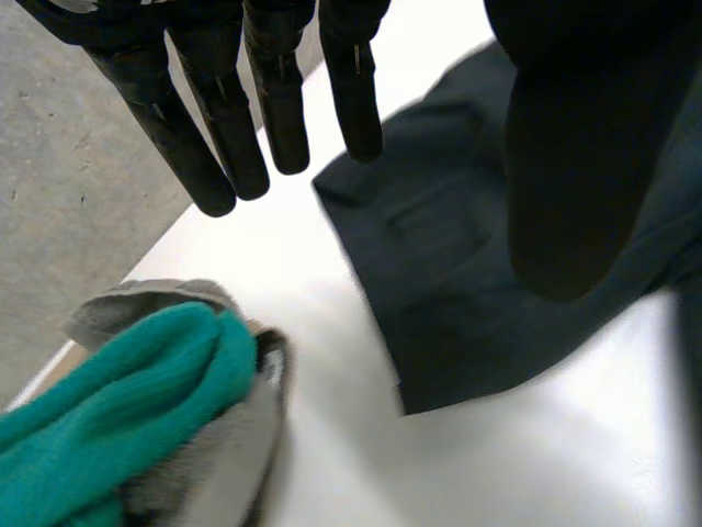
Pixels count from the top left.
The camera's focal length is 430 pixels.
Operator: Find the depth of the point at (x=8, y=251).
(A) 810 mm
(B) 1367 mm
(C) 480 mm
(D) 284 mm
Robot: C
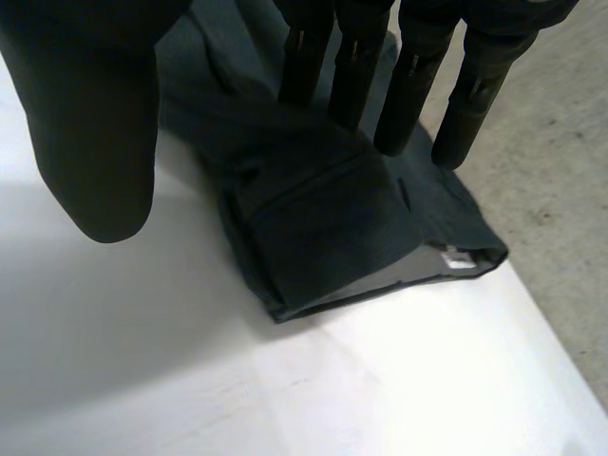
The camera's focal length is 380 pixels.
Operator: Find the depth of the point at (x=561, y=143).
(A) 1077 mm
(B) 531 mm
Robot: B
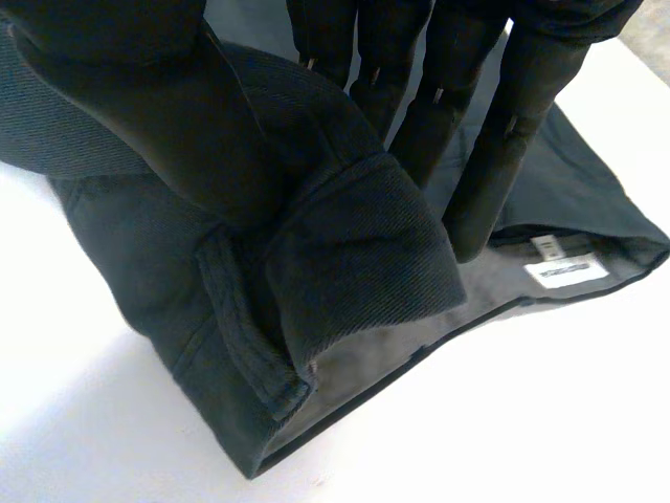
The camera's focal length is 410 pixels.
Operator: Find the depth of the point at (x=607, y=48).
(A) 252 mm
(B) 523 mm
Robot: B
